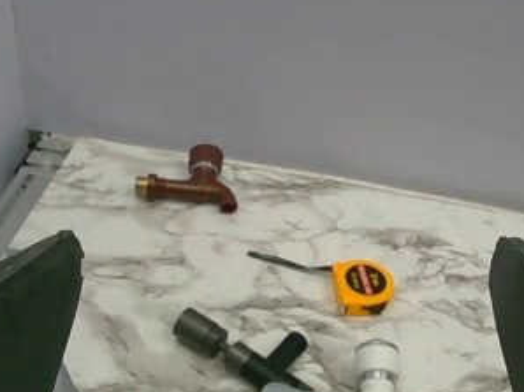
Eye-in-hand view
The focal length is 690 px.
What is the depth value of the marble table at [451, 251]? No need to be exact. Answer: 73 cm, roughly.
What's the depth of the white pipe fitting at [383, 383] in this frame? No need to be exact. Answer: Its depth is about 56 cm.
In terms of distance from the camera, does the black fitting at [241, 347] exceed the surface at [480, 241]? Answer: no
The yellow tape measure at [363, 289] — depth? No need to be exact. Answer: 65 cm or so.
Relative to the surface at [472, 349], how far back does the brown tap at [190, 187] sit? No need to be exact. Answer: I'd say 10 cm.
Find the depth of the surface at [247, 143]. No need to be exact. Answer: 80 cm, roughly.
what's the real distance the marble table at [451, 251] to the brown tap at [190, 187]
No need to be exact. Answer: I get 29 cm.
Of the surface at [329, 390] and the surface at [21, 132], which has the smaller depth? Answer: Should be the surface at [329, 390].
